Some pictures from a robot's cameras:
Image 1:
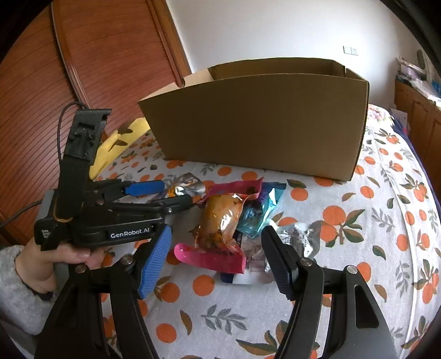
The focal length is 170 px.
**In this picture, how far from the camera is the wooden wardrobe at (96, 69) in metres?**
0.531 metres

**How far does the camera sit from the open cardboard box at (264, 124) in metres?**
0.167 metres

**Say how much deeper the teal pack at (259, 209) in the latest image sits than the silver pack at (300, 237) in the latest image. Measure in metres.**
0.035 metres

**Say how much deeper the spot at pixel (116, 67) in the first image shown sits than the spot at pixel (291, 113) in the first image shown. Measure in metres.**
0.480 metres

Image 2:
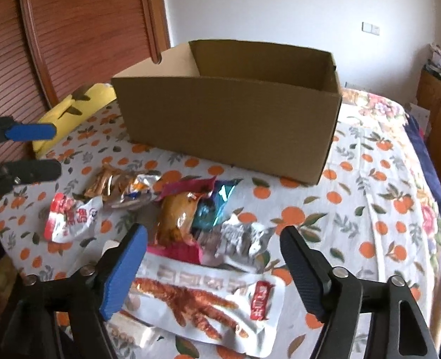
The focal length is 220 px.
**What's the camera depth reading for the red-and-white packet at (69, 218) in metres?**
0.221 metres

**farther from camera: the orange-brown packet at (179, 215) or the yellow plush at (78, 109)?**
the yellow plush

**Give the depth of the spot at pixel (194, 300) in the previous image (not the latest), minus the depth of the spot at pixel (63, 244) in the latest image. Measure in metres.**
-0.089 metres

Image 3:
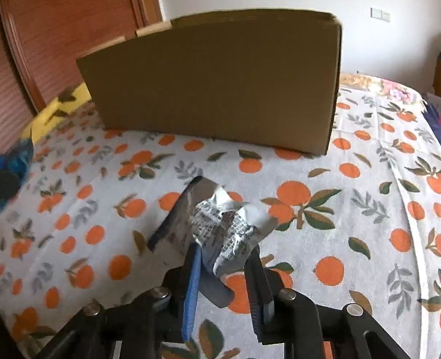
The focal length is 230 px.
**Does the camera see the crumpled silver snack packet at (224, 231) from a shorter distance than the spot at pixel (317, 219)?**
yes

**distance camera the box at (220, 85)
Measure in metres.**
0.185 metres

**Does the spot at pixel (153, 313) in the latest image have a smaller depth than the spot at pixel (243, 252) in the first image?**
yes

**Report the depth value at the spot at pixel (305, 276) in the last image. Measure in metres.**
0.123 metres

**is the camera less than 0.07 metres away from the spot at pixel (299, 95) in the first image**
no

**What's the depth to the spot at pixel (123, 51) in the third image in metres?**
0.188 metres

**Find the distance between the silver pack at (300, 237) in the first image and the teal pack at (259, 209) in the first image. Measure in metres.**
0.049 metres

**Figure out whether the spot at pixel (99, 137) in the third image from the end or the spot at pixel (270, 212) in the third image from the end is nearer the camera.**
the spot at pixel (99, 137) in the third image from the end

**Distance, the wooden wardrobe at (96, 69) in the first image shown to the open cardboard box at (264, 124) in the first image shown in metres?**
0.882 metres

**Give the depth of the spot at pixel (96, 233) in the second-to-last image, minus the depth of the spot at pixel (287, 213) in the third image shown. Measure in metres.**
0.065 metres

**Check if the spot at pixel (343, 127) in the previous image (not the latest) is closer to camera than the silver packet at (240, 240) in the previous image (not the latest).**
no

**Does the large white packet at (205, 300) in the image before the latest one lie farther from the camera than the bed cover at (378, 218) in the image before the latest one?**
no

